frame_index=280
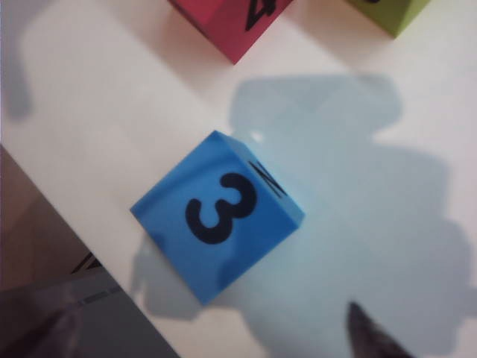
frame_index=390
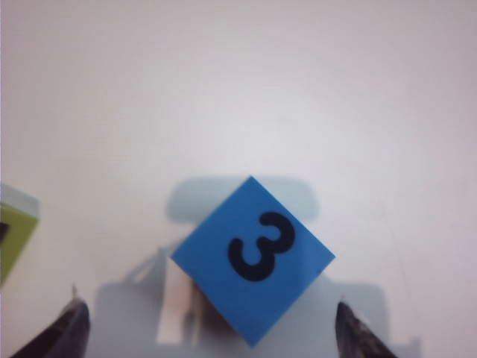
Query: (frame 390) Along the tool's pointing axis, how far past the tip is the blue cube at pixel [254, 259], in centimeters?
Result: 4.1 cm.
